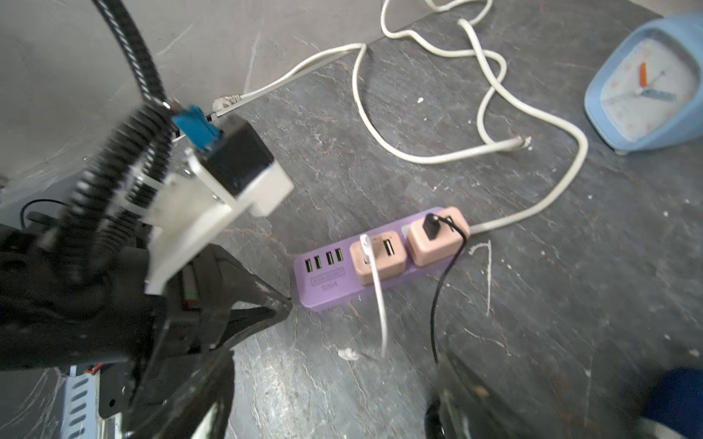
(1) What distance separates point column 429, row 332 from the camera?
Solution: ~225 mm
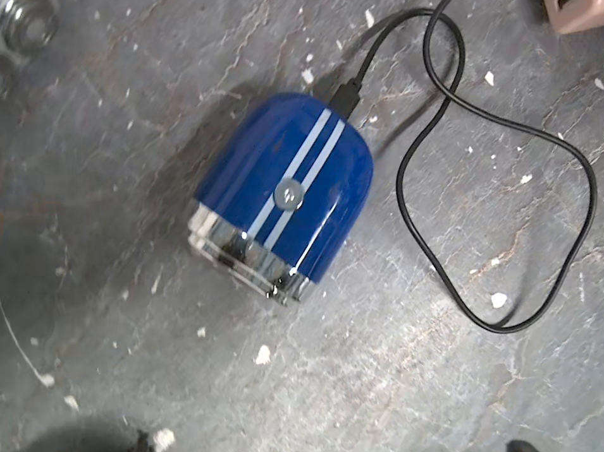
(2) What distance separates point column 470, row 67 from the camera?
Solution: ~189 mm
